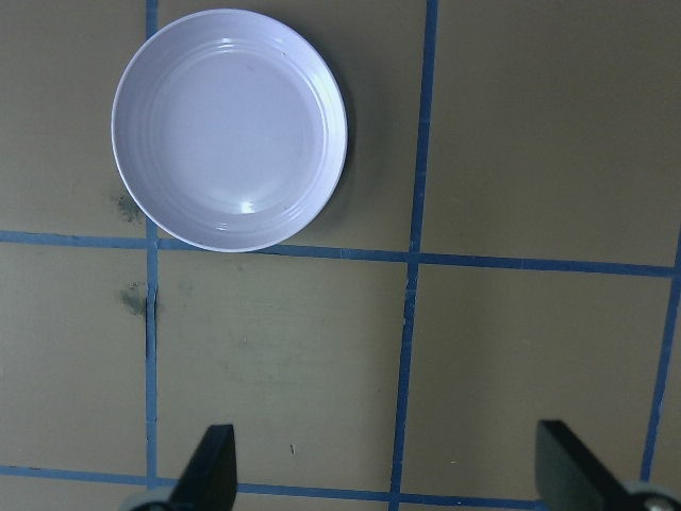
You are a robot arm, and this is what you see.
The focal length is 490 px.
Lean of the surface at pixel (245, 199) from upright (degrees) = 88
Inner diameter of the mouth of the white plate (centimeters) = 18.8
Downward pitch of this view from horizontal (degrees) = 81
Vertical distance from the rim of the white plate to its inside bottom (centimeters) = 2.3
